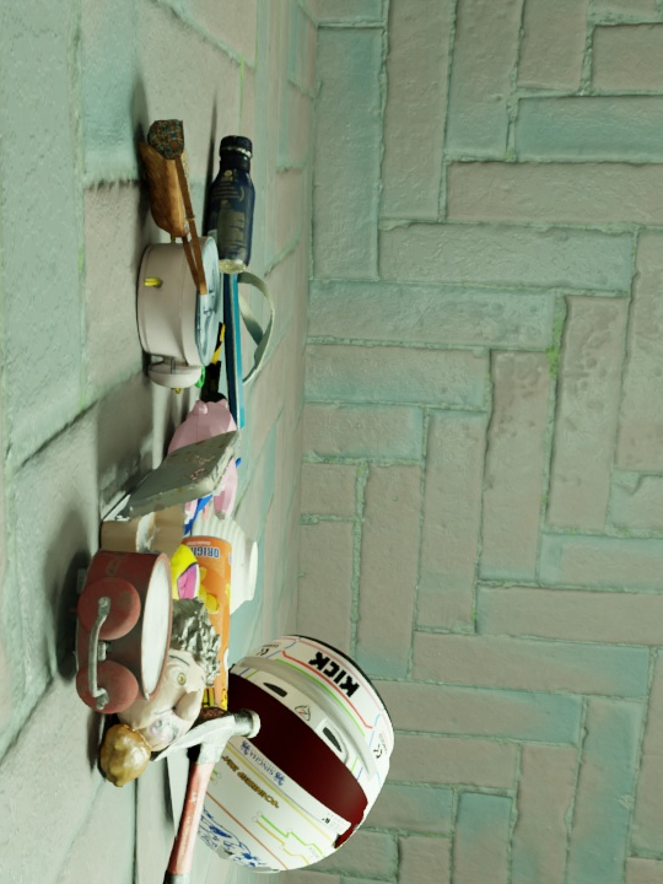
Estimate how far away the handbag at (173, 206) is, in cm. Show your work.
Opposite edges: (170, 118), (198, 294)
Actual size across the view ≈ 14.8 cm
Apparent size = √((198 - 170)² + (294 - 118)²) = 178 px
Focal length ≈ 1130 px
Depth = focal length × actual size / apparent size = 1130 × 14.8 / 178 = 94.0 cm
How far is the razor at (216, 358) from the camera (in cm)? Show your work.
Opposite edges: (220, 322), (210, 391)
Actual size across the view ≈ 8.4 cm
Apparent size = √((220 - 210)² + (391 - 322)²) = 70 px
Depth = focal length × actual size / apparent size = 1130 × 8.4 / 70 = 135.6 cm
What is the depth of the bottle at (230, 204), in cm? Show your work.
Opposite edges: (230, 135), (230, 273)
Actual size across the view ≈ 16.3 cm
Apparent size = 273 - 135 = 138 px
Depth = focal length × actual size / apparent size = 1130 × 16.3 / 138 = 133.5 cm
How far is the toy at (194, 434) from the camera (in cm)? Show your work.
Opposite edges: (209, 401), (189, 518)
Actual size across the view ≈ 12.7 cm
Apparent size = √((209 - 189)² + (518 - 401)²) = 119 px
Depth = focal length × actual size / apparent size = 1130 × 12.7 / 119 = 120.6 cm
